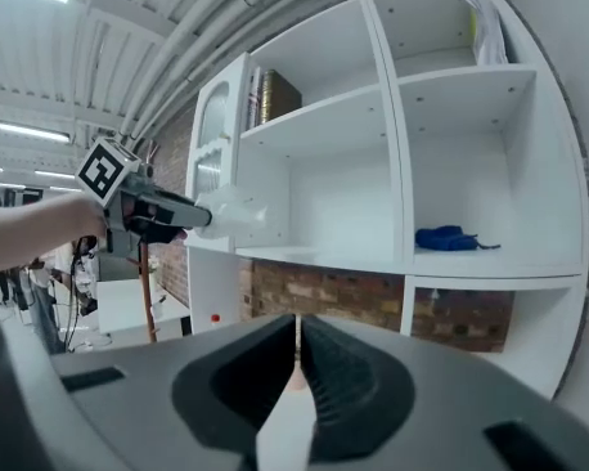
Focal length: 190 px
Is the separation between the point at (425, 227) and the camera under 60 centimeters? Yep
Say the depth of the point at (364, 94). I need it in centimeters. 29.5 centimeters
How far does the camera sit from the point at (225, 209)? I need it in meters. 0.286 meters
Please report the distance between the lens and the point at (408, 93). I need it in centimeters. 26.7 centimeters
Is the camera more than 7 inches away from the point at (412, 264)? Yep
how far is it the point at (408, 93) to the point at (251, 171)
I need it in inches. 17.0 inches
